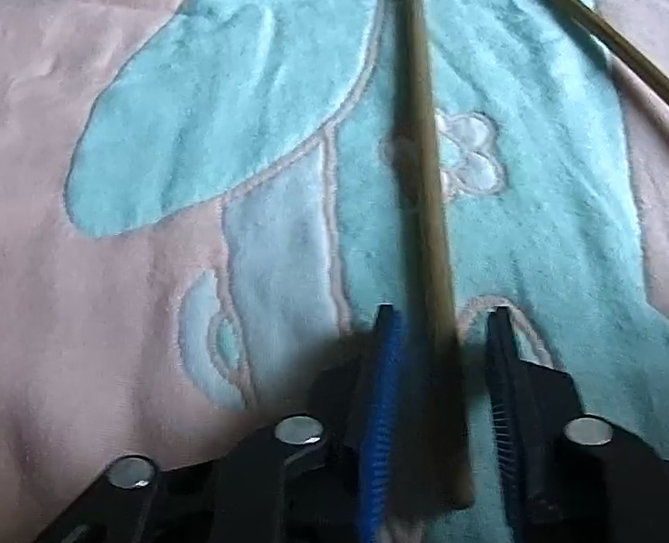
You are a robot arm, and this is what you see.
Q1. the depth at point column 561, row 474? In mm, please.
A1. 72 mm

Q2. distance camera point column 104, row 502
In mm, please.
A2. 69 mm

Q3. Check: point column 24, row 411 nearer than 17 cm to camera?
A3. Yes

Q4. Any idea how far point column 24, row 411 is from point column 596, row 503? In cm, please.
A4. 13.0 cm

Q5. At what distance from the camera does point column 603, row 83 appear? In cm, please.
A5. 17.1 cm

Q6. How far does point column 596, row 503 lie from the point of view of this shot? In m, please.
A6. 0.066 m

